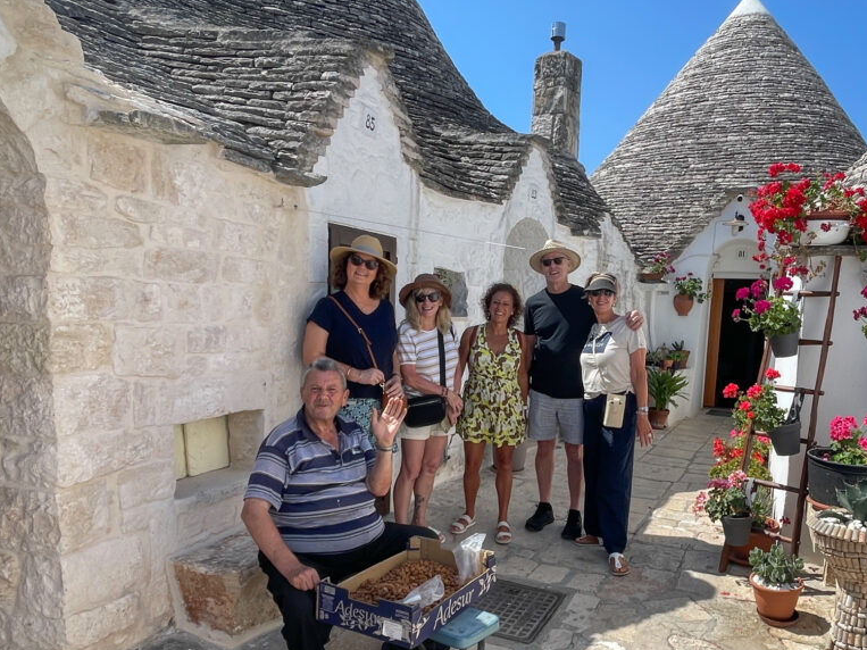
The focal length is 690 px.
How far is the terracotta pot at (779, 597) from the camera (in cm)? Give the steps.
Opposite edges: (750, 586), (804, 586)
True span ≈ 28.9 cm
Apparent span = 804 − 750 = 54 px
Depth = focal length × true span / apparent span = 690 × 28.9 / 54 = 369.3 cm
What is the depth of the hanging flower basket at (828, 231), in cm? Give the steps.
Opposite edges: (803, 229), (850, 229)
True span ≈ 29.4 cm
Apparent span = 850 − 803 = 47 px
Depth = focal length × true span / apparent span = 690 × 29.4 / 47 = 431.6 cm
